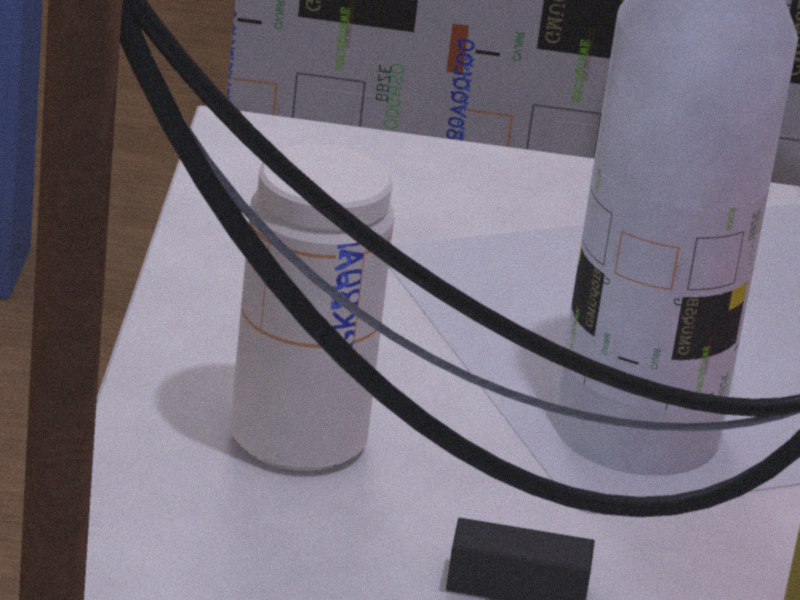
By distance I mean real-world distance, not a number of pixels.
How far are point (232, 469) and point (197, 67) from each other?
471 millimetres

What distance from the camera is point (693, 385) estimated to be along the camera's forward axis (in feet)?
4.660

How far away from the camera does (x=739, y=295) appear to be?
4.625ft

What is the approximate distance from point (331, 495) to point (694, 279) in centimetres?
20.9

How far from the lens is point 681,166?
1.356 m

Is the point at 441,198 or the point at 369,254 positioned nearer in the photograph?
the point at 369,254

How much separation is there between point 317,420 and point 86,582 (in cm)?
15.1

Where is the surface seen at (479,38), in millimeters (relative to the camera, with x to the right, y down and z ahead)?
(57, -188, 2023)

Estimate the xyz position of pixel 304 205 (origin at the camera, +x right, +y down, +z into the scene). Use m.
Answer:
(-0.045, -0.045, 1.337)

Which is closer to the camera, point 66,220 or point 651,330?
point 66,220

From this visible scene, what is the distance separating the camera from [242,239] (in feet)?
3.297

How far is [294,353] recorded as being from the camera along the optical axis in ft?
4.505

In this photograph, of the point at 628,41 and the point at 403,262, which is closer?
the point at 403,262

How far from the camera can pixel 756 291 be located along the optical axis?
1.626 metres

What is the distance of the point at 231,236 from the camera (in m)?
1.005

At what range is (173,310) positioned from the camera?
153.8 centimetres

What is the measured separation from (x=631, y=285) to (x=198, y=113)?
0.444m
